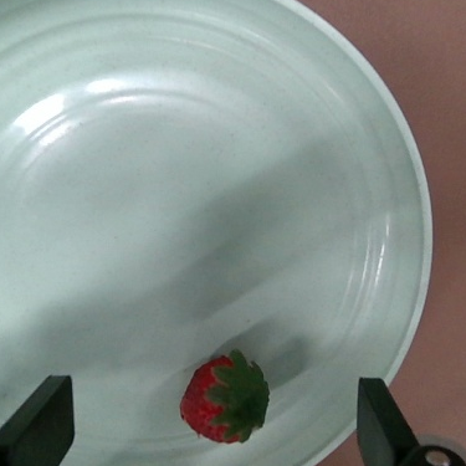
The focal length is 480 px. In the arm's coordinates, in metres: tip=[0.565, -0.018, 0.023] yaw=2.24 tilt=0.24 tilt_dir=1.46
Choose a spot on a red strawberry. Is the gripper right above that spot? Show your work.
Red strawberry: pixel (225, 399)
Spot straight below the gripper: (209, 347)
Error right in the picture ≈ 0.004 m
Error up in the picture ≈ -0.012 m
Picture right, in the arm's axes = (cos(yaw), sin(yaw)) = (cos(2.24), sin(2.24)) = (-0.620, 0.784)
Picture up, in the arm's axes = (-sin(yaw), cos(yaw)) = (-0.784, -0.620)
Move = error right × picture right + error up × picture up = 0.004 × (-0.620, 0.784) + (-0.012) × (-0.784, -0.620) = (0.007, 0.011) m
Target = tip + move = (0.565, -0.018) + (0.007, 0.011) = (0.572, -0.007) m
Distance to move = √(0.007² + 0.011²) = 0.013 m
Lined up (within 0.02 m)? 0.013 < 0.02, so yes
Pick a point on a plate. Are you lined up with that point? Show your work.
Plate: pixel (128, 169)
Spot straight below the gripper: (209, 347)
Error right in the picture ≈ -0.025 m
Error up in the picture ≈ 0.072 m
Picture right, in the arm's axes = (cos(yaw), sin(yaw)) = (cos(2.24), sin(2.24)) = (-0.620, 0.784)
Picture up, in the arm's axes = (-sin(yaw), cos(yaw)) = (-0.784, -0.620)
Move = error right × picture right + error up × picture up = -0.025 × (-0.620, 0.784) + 0.072 × (-0.784, -0.620) = (-0.041, -0.064) m
Target = tip + move = (0.565, -0.018) + (-0.041, -0.064) = (0.524, -0.082) m
Distance to move = √((-0.041)² + (-0.064)²) = 0.076 m
Lined up (within 0.02 m)? 0.076 ≥ 0.02, so no
